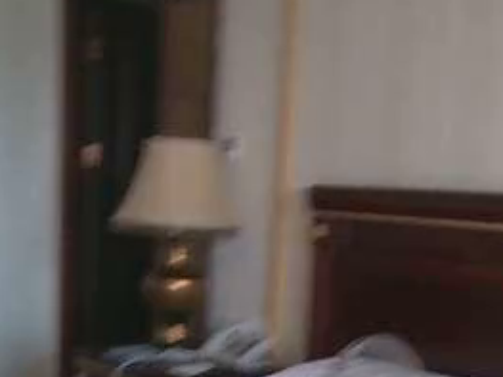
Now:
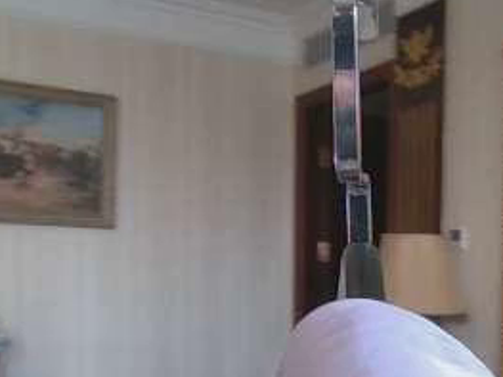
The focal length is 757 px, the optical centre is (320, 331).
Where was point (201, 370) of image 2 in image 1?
out of view
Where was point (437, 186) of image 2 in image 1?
[210, 89]
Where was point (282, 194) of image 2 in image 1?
[43, 86]
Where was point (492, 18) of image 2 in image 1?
out of view
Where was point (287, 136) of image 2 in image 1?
[50, 20]
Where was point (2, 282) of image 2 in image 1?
out of view
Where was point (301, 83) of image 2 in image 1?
out of view
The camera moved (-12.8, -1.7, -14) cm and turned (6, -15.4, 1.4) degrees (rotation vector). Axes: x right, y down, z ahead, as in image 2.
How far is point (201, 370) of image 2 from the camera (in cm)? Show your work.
Same point in image 1: out of view, so can't triangulate
Depth by eye ≈ 387.9 cm
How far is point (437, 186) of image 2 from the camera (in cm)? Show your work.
Same point in image 1: (210, 89)
Lens distortion: small
With the camera's turn undone = (210, 89) rotated by (-6, 15.4, -1.4) degrees = (410, 175)
Disparity in x = 410 − 437 = -27 px
Pixels from centre = 410 − 320 = 90 px
Depth = (focal length × move right − pixels from centre × move ahead) / disparity = (757 × (-12.8) − 90 × (-14)) / (-27) = (-9689.6 − (-1260)) / (-27) = -8429.6 / (-27) = 312.2 cm
